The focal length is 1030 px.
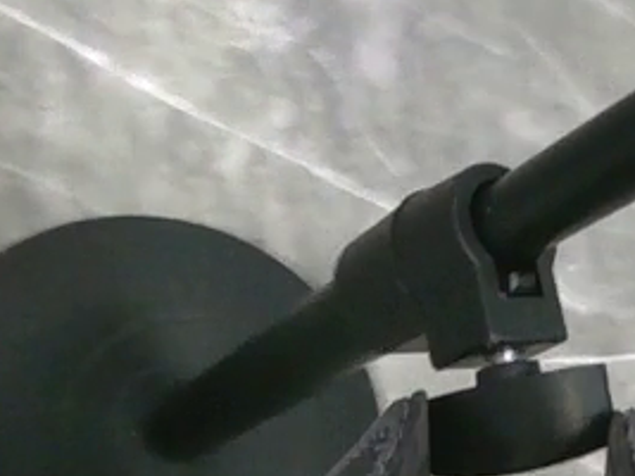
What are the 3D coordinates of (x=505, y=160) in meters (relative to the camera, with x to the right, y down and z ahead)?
(0.063, -0.026, 0.343)

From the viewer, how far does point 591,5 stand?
0.384 meters

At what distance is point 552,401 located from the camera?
0.441ft

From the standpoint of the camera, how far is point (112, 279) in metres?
0.274

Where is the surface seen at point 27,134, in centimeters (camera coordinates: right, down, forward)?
(-7.2, -2.6, 29.3)

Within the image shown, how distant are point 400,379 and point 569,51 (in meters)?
0.148

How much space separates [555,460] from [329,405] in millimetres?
146

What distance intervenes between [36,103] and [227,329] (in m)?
0.078

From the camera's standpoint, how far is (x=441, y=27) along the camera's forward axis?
354 millimetres

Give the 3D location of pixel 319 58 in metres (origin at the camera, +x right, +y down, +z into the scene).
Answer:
(0.003, -0.056, 0.333)

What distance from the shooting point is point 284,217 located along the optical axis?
0.307 m

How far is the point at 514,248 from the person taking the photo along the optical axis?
14.0 centimetres

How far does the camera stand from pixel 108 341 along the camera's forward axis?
0.873 feet

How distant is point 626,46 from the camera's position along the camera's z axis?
15.08 inches

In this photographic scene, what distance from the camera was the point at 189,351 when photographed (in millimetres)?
272

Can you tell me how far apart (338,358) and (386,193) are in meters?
0.149

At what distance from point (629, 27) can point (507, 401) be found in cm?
28.9
